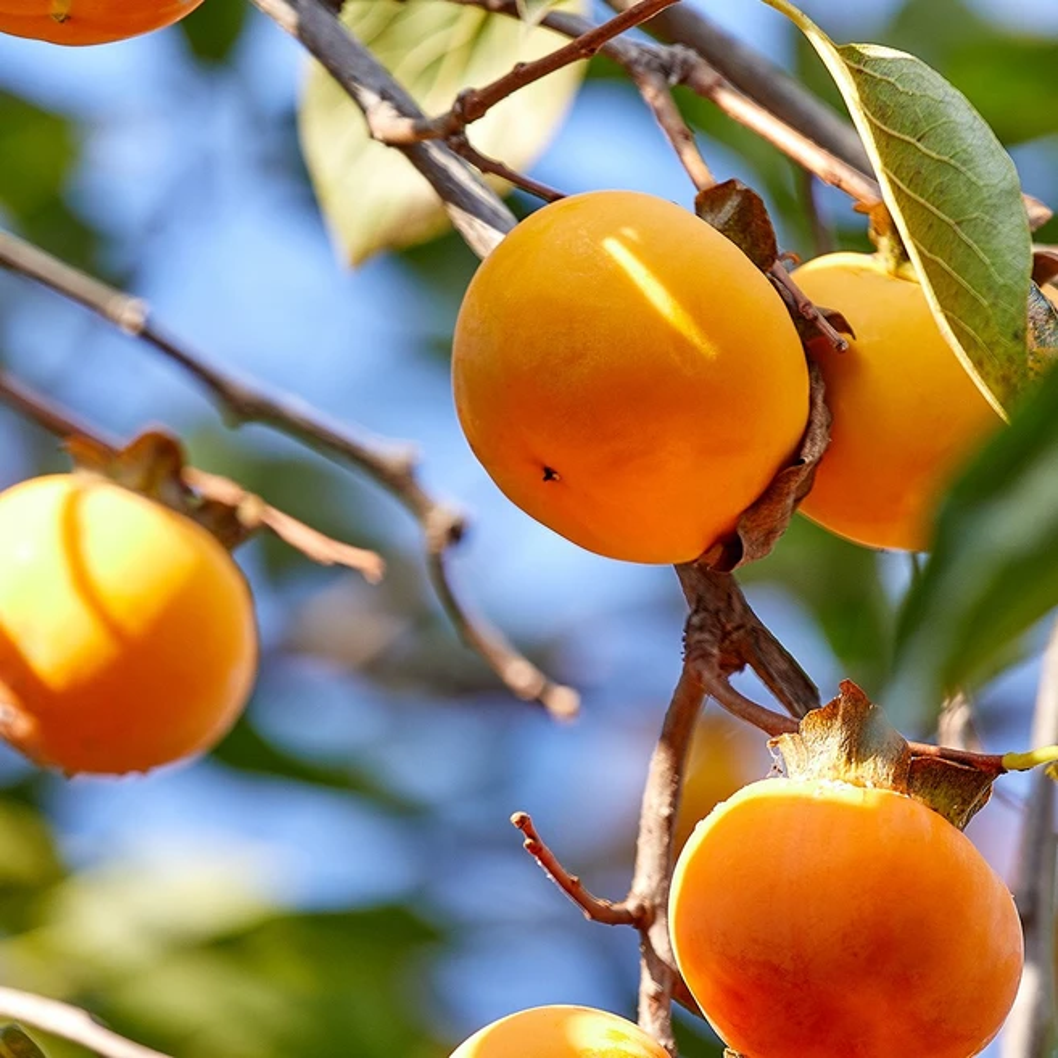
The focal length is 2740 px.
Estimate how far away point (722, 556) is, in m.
0.52
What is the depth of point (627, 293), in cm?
49.2
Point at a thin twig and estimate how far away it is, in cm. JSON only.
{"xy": [661, 859], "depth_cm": 52.2}
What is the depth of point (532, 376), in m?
0.49
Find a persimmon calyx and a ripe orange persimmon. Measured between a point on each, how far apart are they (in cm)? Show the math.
Persimmon calyx: at (883, 757), depth ~ 49.1 cm
Ripe orange persimmon: at (627, 376), depth ~ 48.8 cm
Difference in the image plane ~ 8.2 cm
Depth difference = 49.1 - 48.8 = 0.3 cm
Straight-line distance = sqrt(difference in the image plane**2 + depth difference**2) = sqrt(8.2**2 + 0.3**2) = 8.2 cm
